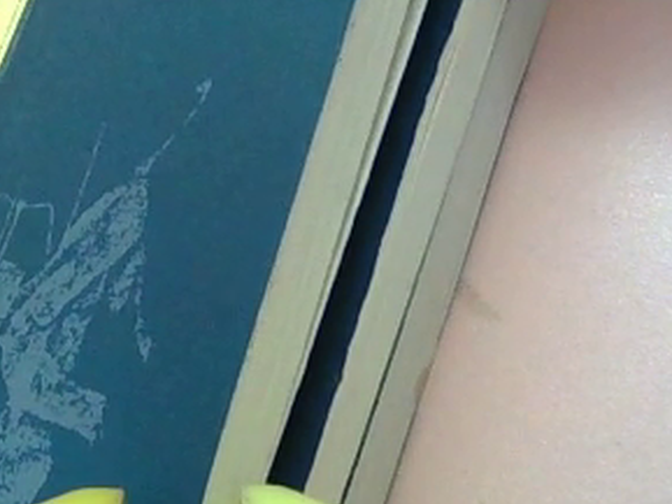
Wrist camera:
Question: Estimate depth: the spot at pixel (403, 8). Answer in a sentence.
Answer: Along the camera's viewing axis, the spot at pixel (403, 8) is 10.4cm out.

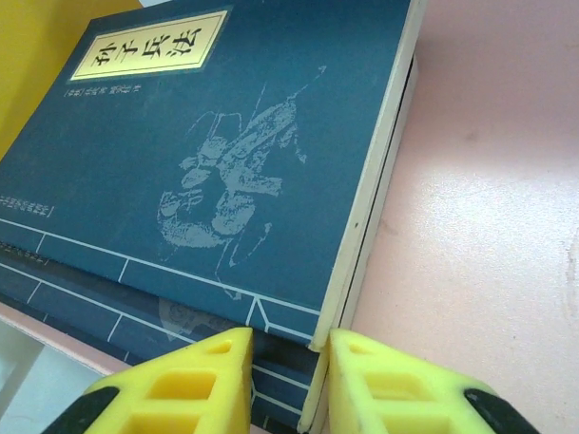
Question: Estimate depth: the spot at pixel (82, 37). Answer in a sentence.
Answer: Along the camera's viewing axis, the spot at pixel (82, 37) is 20.3cm out.

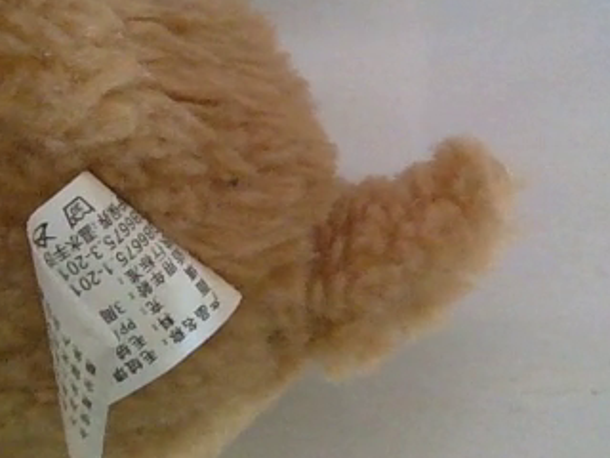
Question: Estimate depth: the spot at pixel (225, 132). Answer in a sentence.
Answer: Along the camera's viewing axis, the spot at pixel (225, 132) is 9.4cm out.

